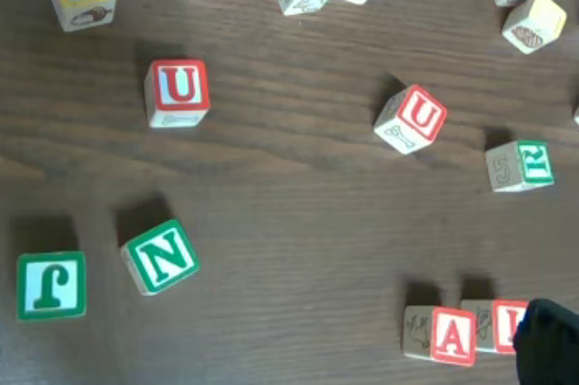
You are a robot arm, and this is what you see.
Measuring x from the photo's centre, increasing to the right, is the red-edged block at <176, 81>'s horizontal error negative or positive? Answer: negative
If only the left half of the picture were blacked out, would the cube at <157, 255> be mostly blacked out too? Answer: yes
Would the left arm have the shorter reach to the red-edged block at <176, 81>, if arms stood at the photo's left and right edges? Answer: yes
